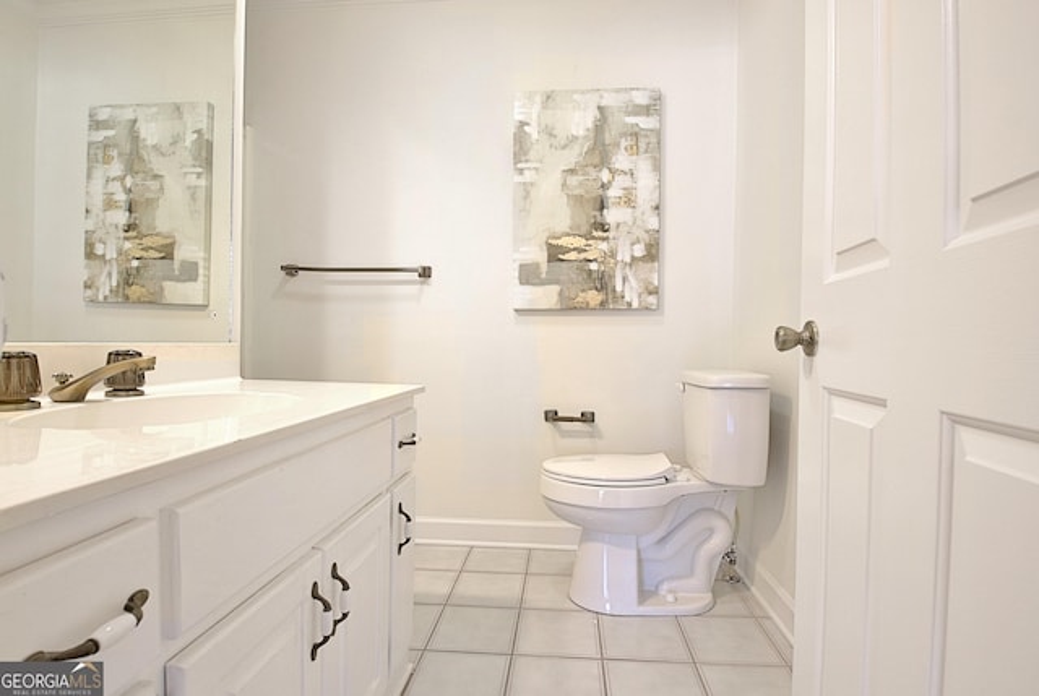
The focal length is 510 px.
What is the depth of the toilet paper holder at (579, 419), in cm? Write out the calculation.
Edges: (543, 416), (595, 417)
True span ≈ 21.6 cm
Apparent span = √((595 − 543)² + (417 − 416)²) = 52 px
Depth = focal length × true span ÷ apparent span = 510 × 21.6 ÷ 52 = 211.8 cm
